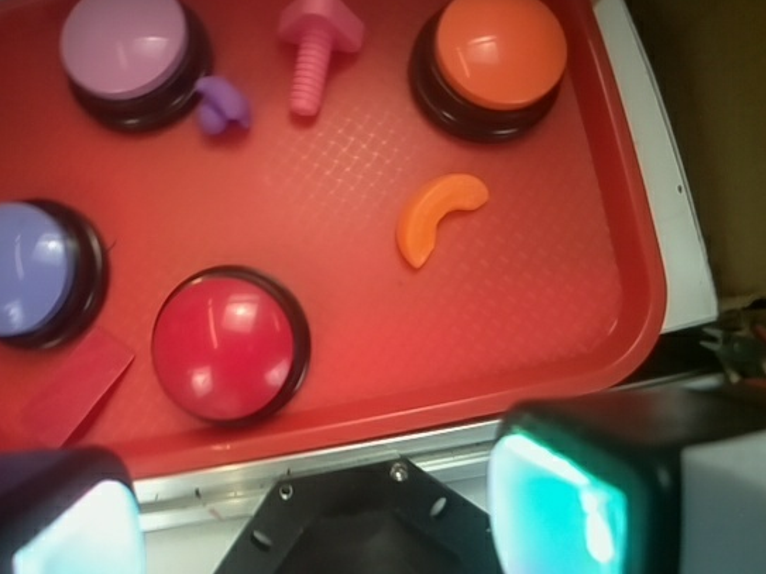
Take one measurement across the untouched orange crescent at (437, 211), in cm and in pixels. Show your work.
Actual size ~ 6.0 cm
Edge pixels: (398, 250), (474, 175)
Size in pixels = sqrt((474 - 398)**2 + (250 - 175)**2) = 107 px
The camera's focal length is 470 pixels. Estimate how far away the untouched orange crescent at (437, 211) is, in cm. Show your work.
Distance = focal length * actual size / size in pixels = 470 * 6.0 / 107 = 26.4 cm
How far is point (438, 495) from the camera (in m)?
0.23
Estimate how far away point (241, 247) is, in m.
0.27
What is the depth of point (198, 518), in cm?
25.8
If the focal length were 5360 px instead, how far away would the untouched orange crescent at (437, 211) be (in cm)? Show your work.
Distance = focal length * actual size / size in pixels = 5360 * 6.0 / 107 = 300.6 cm
